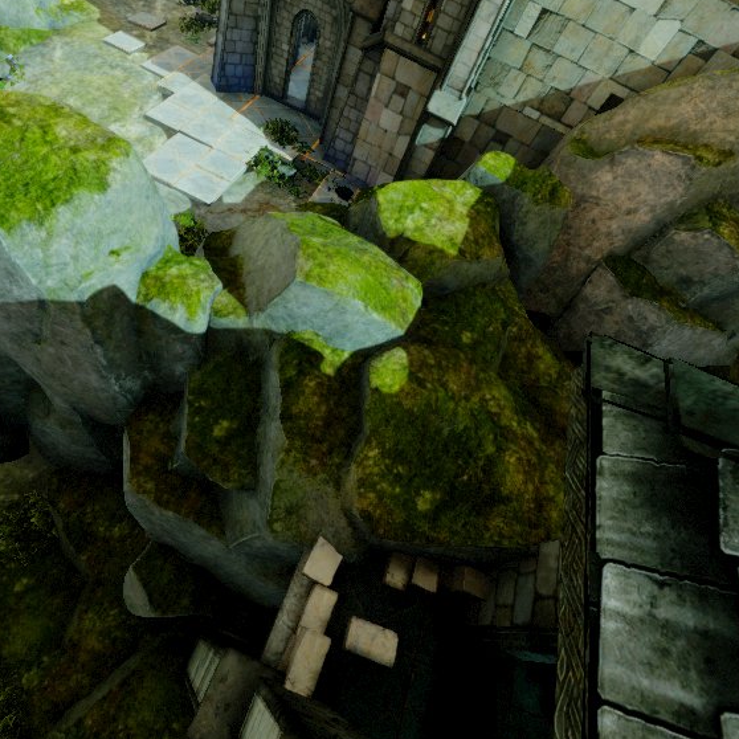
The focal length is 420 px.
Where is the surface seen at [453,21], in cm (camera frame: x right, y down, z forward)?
(195, -816, 968)

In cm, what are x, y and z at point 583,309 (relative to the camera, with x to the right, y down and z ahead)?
(469, -135, 955)

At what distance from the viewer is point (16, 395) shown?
7297mm

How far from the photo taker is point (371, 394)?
564cm

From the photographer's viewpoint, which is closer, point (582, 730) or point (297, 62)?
point (582, 730)

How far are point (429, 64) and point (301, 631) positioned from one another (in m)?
12.2

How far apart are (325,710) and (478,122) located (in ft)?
41.1

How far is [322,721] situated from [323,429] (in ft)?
9.91

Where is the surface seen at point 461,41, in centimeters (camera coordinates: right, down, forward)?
(204, -736, 928)

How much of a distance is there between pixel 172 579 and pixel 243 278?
4951mm

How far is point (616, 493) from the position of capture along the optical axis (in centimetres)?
168

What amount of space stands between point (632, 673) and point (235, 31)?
16894 mm

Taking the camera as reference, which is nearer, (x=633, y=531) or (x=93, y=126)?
(x=633, y=531)

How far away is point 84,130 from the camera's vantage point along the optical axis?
4771 millimetres

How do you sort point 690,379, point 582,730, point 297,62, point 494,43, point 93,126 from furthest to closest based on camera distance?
1. point 297,62
2. point 494,43
3. point 93,126
4. point 690,379
5. point 582,730

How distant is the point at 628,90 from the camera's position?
977cm

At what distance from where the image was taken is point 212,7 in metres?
16.5

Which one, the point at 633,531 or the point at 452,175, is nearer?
the point at 633,531

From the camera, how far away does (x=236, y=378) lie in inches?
249

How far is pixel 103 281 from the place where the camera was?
16.5 ft

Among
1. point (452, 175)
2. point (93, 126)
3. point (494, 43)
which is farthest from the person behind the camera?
point (452, 175)

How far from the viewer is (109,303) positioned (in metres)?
5.22

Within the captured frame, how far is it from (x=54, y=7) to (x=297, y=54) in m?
8.49
